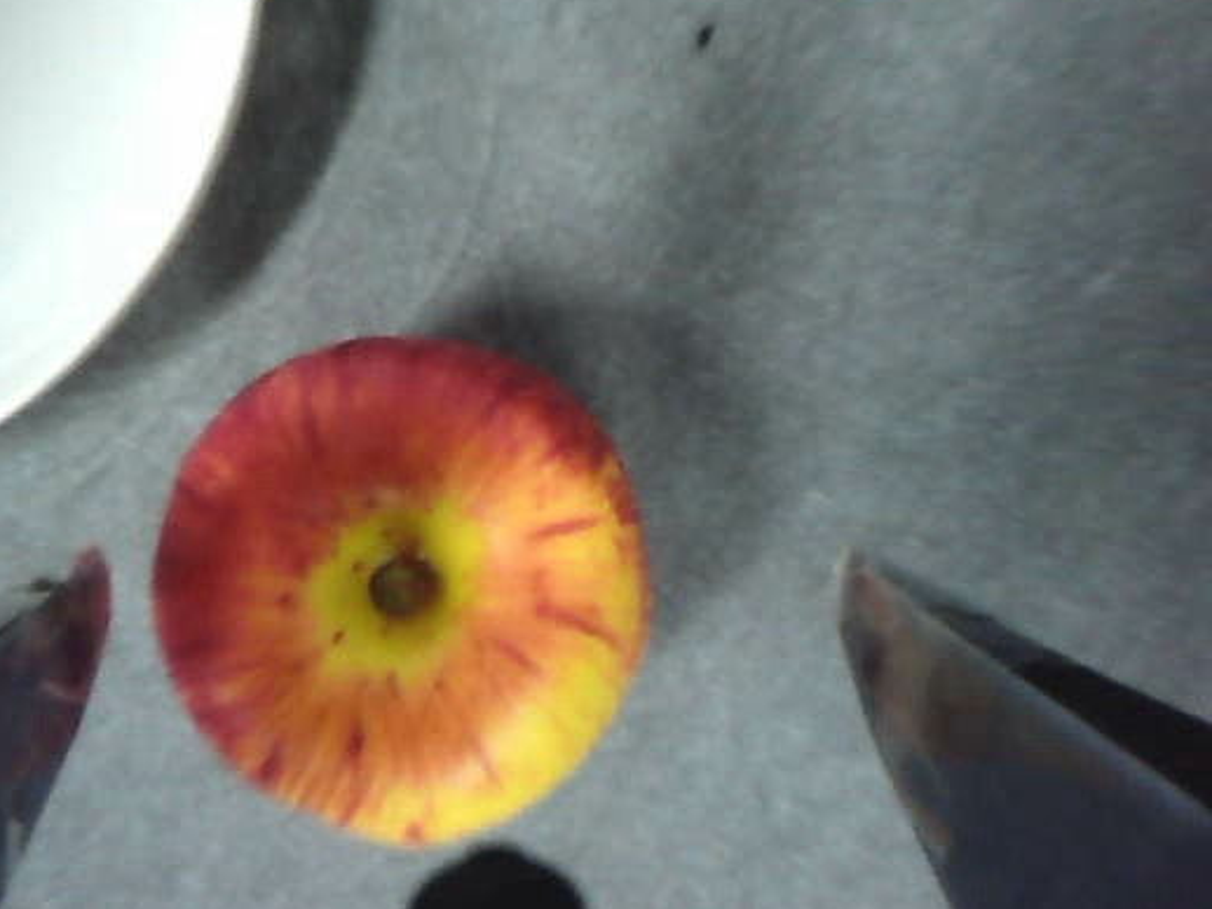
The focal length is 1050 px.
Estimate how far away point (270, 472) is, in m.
0.136
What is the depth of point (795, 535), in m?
0.188
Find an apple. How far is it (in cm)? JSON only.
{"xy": [402, 582], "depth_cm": 13.8}
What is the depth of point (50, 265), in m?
0.207
